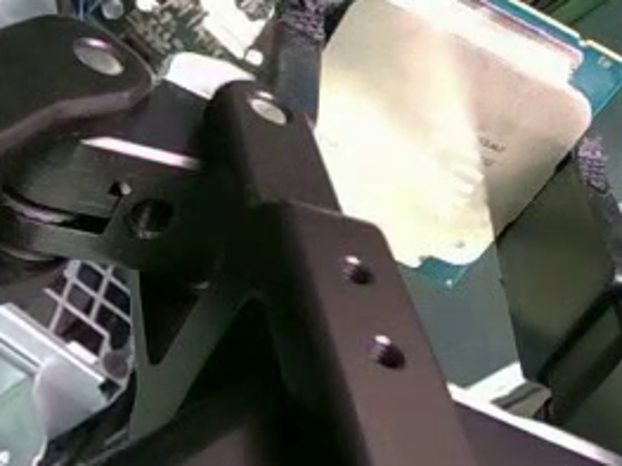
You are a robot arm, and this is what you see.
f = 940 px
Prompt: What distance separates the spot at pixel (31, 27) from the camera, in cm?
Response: 10.5 cm

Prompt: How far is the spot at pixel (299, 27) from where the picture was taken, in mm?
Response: 137 mm

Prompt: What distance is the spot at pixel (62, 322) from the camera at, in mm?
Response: 342 mm

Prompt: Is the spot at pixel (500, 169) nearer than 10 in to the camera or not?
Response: yes

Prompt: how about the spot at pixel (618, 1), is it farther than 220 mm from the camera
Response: yes

